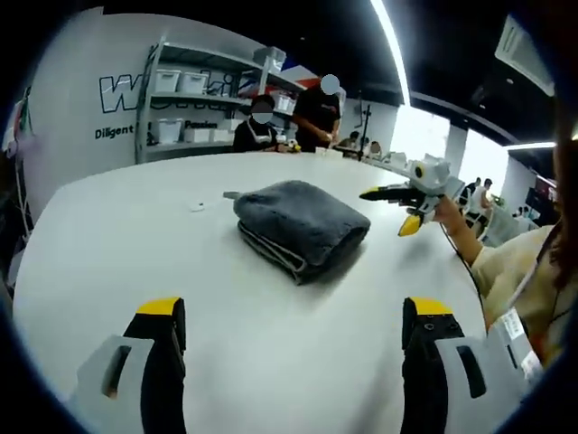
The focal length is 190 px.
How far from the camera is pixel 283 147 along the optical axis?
4.551 feet

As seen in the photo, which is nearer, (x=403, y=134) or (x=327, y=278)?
(x=327, y=278)

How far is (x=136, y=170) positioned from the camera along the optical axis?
570 millimetres

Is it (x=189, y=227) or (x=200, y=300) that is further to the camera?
(x=189, y=227)

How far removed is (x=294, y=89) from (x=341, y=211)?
3.67m

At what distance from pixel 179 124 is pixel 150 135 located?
365 millimetres

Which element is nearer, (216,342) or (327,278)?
(216,342)

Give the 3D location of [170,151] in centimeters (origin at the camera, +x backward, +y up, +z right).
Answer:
(-198.2, 83.2, -155.7)

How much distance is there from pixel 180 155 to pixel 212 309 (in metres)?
2.58

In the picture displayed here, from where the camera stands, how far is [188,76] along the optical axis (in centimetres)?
135.1

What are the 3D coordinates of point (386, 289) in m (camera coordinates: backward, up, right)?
(-0.235, -0.104, 0.133)

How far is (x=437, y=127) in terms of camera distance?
12.969 ft

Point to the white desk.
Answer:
(127, 253)

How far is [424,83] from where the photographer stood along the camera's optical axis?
111.89 inches

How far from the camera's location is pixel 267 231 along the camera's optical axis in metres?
0.26

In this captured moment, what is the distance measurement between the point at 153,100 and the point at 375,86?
4.97 meters

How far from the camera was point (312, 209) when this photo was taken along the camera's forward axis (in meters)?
0.28

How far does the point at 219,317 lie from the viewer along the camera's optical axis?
6.46 inches
